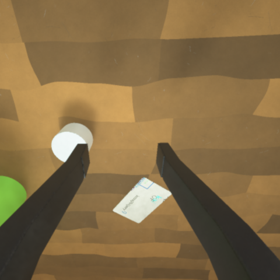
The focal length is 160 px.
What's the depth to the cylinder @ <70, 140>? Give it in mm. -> 170 mm
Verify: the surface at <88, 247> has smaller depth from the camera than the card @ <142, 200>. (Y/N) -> N
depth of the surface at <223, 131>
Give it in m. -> 0.209 m
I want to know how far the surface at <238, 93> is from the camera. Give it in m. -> 0.189 m
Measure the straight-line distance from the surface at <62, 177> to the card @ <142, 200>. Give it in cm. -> 18.1 cm
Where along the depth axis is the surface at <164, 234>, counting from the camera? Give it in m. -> 0.296 m
